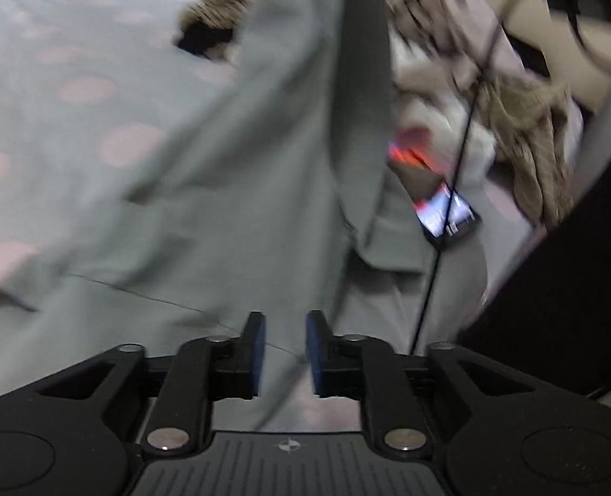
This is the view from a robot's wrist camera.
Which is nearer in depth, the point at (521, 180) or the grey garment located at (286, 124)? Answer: The grey garment located at (286, 124).
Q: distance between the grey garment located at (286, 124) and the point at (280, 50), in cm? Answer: ~5.9 centimetres.
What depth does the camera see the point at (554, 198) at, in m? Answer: ~0.407 metres.
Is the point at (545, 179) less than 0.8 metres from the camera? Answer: Yes.
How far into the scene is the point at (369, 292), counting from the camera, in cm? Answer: ~31.1 centimetres.
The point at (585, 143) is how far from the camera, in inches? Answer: ~32.4 inches.
